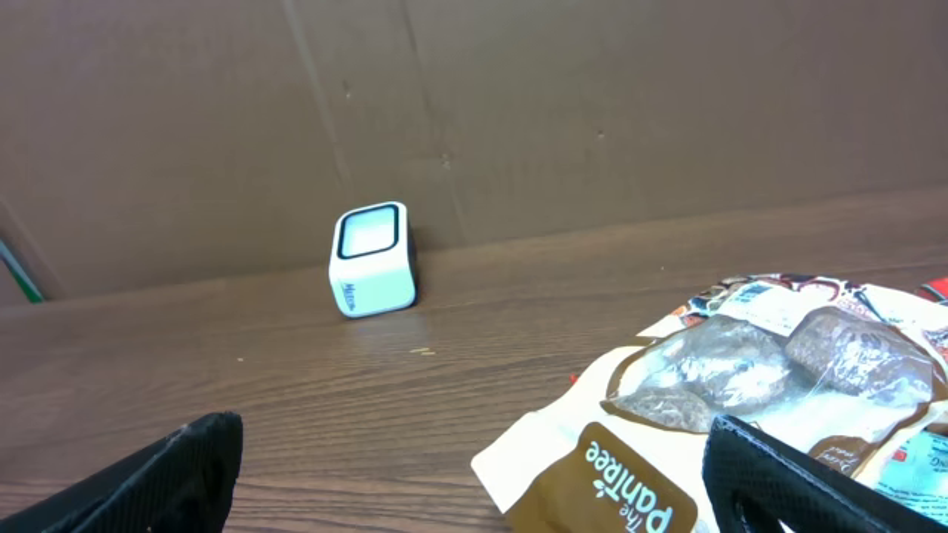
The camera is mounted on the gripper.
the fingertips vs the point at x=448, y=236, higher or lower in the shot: lower
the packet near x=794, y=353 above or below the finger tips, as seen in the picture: above
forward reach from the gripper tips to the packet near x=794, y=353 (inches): 5.0
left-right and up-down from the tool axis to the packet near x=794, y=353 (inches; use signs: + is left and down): (-6.3, 2.6)
